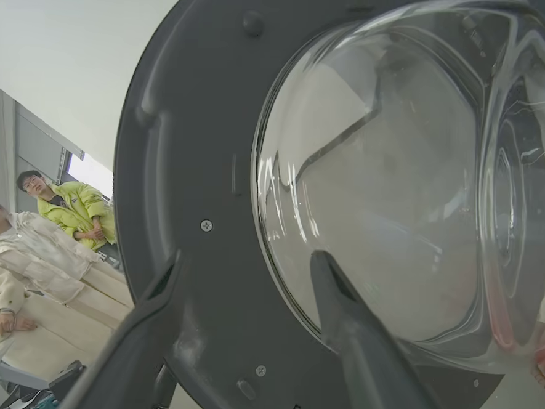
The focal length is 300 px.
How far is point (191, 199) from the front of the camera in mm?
175

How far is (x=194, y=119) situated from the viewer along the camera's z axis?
18.0 centimetres

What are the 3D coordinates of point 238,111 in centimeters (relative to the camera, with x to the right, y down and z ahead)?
(-2.2, -5.9, 19.0)

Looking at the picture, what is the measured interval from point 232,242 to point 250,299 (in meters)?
0.04

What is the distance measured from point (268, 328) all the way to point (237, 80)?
0.16 metres

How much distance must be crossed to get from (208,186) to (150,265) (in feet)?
0.19

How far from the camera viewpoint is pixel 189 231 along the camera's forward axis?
17.3 cm

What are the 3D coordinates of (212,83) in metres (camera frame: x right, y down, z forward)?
(-0.038, -0.076, 0.185)

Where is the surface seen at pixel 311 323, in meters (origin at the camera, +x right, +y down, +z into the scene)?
(0.025, 0.077, 0.198)

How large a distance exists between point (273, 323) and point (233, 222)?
0.226 feet

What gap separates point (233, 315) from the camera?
0.587 ft

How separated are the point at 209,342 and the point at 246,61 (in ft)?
0.57

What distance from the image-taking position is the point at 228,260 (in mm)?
181

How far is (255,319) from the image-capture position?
0.18m

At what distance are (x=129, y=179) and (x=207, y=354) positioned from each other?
11.4 centimetres

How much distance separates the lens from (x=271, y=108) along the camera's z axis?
0.20 metres

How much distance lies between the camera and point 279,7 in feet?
0.67

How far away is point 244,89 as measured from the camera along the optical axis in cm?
19.2
